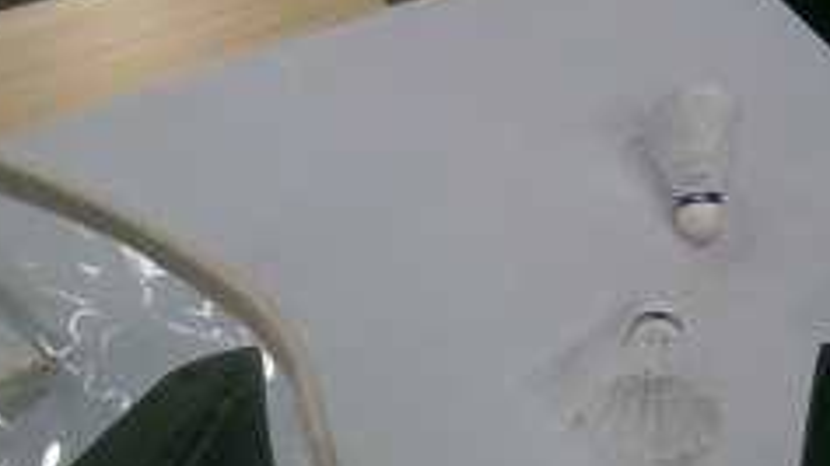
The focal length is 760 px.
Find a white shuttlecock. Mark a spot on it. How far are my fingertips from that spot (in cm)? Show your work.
Where the fingertips would meet: pixel (528, 397), depth ≈ 11.4 cm
White shuttlecock: pixel (649, 415), depth ≈ 38.7 cm
Ahead = object depth - fingertip depth = 38.7 - 11.4 = 27.3 cm
Right of the fingertips ≈ 8.5 cm
Down from the fingertips ≈ 2.7 cm
Total distance = √(ahead² + right² + down²) = √(27.3² + 8.5² + 2.7²) = 28.7 cm
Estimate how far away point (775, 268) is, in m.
0.453
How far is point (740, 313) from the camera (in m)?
0.433
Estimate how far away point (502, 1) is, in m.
0.497
